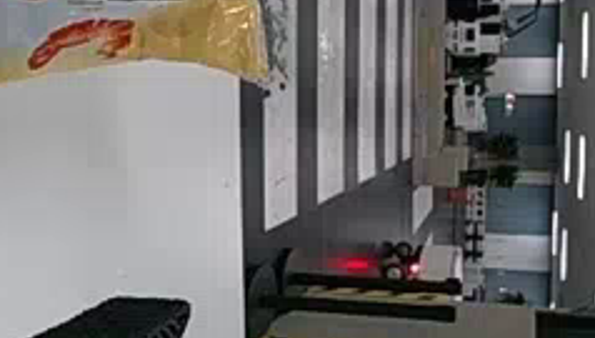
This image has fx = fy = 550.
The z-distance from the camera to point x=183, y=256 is 0.6 m.
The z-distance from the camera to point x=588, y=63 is 9.1 m.
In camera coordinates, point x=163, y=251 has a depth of 0.5 m.
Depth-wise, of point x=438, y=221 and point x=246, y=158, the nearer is point x=246, y=158.
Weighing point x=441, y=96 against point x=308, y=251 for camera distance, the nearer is point x=308, y=251.
